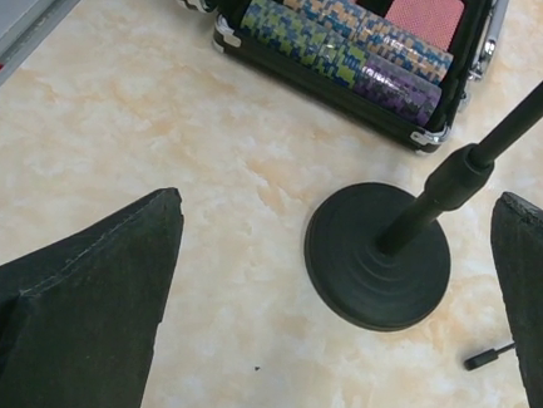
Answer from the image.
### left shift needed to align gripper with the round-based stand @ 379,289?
No

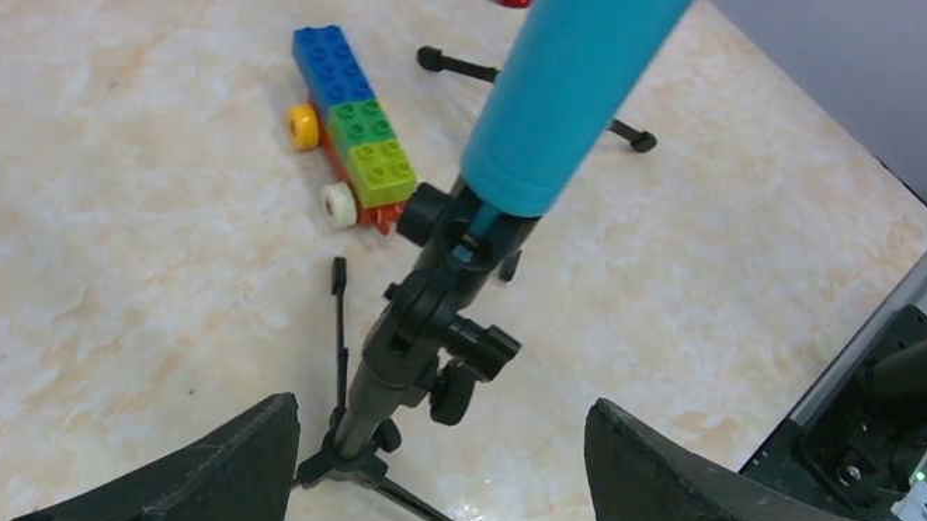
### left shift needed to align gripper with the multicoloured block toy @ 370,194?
Yes

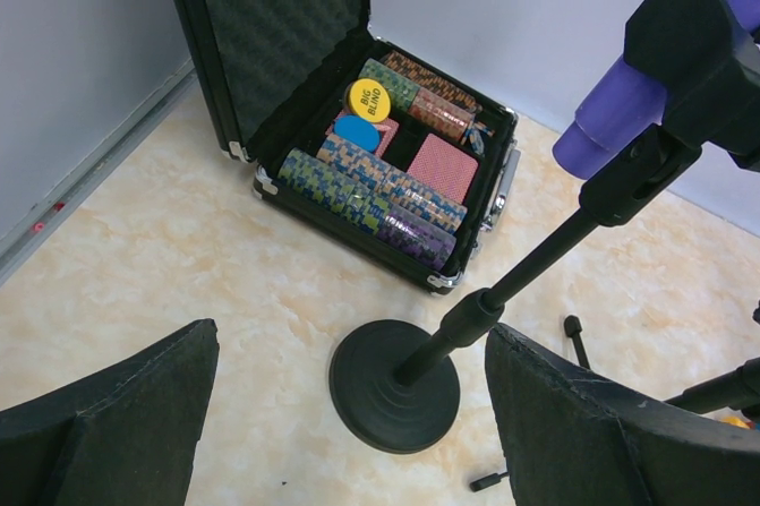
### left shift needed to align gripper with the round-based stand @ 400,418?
No

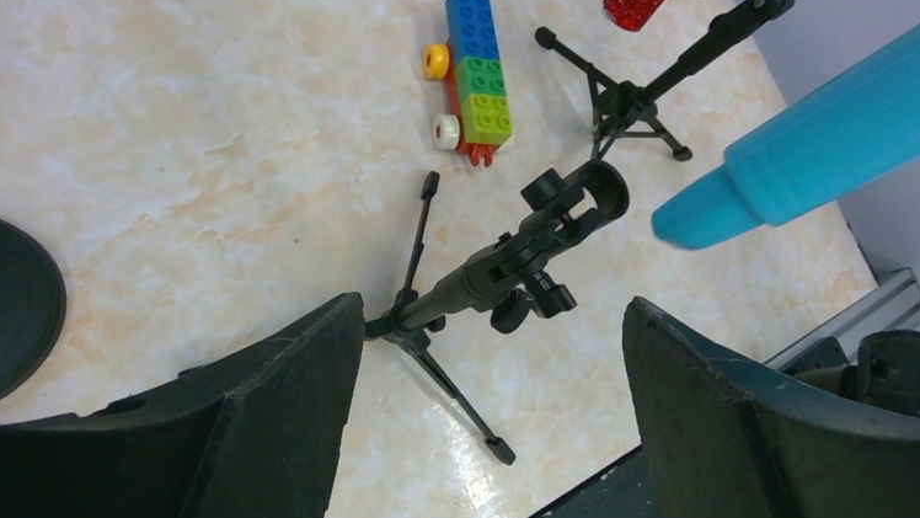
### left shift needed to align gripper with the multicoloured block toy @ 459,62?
Yes

